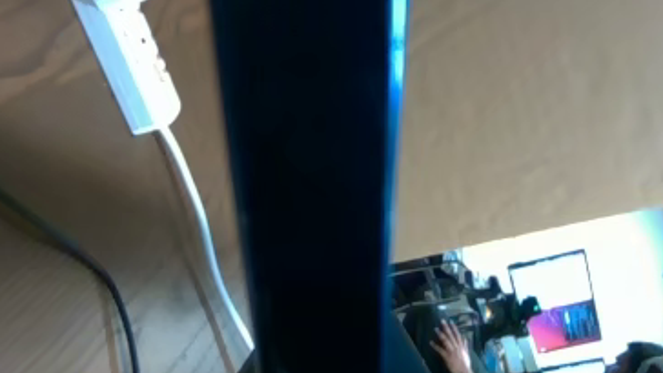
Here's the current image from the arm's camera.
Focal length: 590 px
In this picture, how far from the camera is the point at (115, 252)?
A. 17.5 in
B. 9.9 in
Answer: A.
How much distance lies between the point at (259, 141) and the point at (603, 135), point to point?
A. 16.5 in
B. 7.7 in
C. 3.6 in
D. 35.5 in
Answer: D.
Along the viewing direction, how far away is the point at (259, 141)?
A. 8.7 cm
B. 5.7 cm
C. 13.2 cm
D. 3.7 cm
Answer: B.
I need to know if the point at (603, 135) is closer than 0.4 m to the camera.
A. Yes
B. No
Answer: B.
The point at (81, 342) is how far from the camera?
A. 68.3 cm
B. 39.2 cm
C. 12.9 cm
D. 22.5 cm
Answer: B.
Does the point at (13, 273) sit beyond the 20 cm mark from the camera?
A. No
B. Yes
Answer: B.
